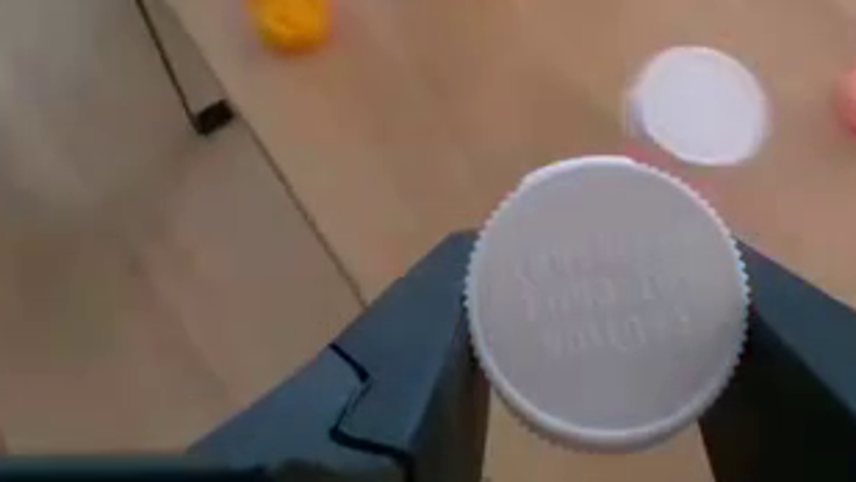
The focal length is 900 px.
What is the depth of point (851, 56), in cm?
25.8
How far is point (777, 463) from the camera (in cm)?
7.6
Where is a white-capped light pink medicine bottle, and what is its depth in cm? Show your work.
Location: (608, 300)
Endpoints: (490, 216), (720, 389)
Span in the image = √((720 - 490)² + (389 - 216)²) = 288 px
Actual span ≈ 2.6 cm
Distance = focal length · actual span / span in the image = 900 · 2.6 / 288 = 8.1 cm
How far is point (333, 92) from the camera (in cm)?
23.9
